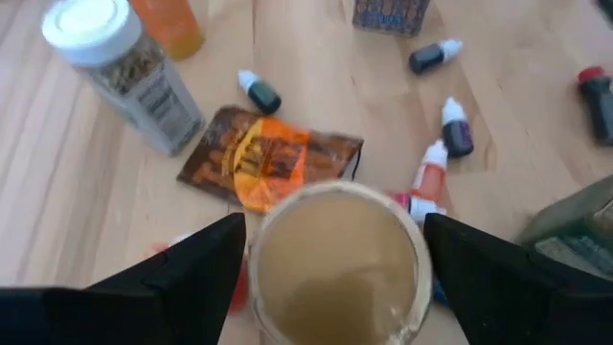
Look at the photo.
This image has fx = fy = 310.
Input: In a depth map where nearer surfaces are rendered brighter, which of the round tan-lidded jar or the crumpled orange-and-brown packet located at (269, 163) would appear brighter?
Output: the round tan-lidded jar
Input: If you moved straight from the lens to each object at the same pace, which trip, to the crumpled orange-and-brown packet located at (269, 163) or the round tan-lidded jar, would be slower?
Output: the crumpled orange-and-brown packet
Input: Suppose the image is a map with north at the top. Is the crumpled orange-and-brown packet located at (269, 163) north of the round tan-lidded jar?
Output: yes
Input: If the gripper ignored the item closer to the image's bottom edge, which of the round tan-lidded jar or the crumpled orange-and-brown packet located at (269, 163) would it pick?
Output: the crumpled orange-and-brown packet
